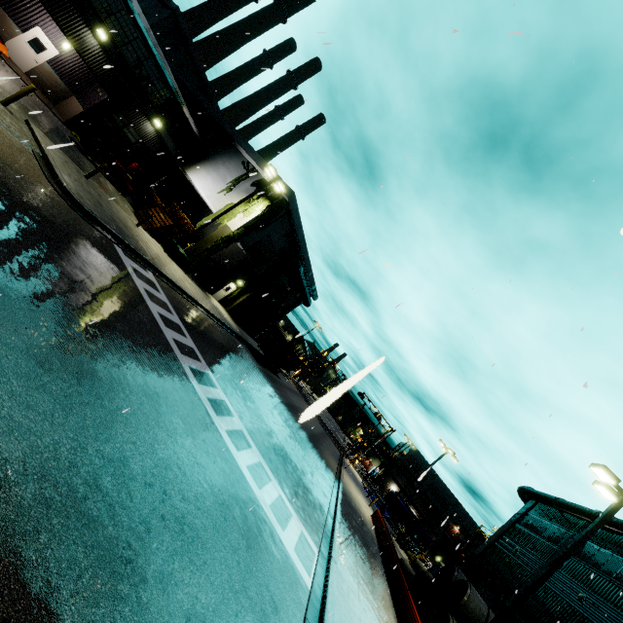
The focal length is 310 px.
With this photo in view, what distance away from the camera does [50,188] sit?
11.0 m

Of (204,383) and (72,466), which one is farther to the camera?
(204,383)

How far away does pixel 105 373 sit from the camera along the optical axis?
6.71 m

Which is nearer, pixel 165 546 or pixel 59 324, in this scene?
pixel 165 546

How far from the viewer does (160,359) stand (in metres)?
9.80

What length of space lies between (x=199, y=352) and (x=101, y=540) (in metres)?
10.5

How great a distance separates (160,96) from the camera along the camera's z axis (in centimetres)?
2323

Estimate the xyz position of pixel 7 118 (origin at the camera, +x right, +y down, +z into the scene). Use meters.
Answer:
(-11.12, -7.07, 11.39)

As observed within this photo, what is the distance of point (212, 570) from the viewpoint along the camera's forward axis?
5.67 metres

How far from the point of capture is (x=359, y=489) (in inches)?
1444

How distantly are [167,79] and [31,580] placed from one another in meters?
28.4

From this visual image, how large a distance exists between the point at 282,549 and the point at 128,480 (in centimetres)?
572

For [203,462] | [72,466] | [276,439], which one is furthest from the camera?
[276,439]

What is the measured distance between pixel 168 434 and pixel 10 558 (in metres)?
4.26

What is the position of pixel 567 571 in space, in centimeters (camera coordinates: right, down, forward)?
(1810, 1844, 2206)

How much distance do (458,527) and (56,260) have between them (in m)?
101

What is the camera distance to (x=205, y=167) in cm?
2777

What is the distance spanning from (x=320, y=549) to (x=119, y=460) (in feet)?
30.7

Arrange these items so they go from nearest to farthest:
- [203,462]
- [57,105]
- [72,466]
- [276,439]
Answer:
[72,466]
[203,462]
[276,439]
[57,105]

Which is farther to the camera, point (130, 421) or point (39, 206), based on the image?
point (39, 206)

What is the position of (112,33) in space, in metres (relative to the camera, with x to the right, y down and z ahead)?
(-12.25, -17.10, 19.17)

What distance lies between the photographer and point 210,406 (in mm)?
11117

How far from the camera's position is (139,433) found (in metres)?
6.39
